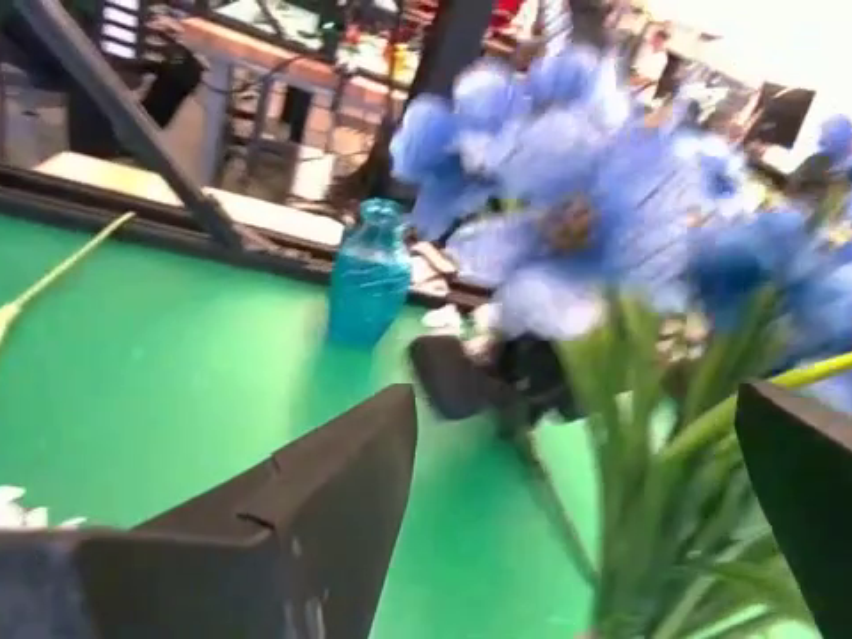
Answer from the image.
Hey, how wide's the teal vase? A rough figure will do. Tell me briefly.
=> Something like 0.07m.
How far does the teal vase extend at its longest? A rough figure will do. Tell me briefly.
=> 0.14m end to end.
Distance of the teal vase from the lens? A rough figure will do. Tell me briefly.
=> Close to 0.51m.
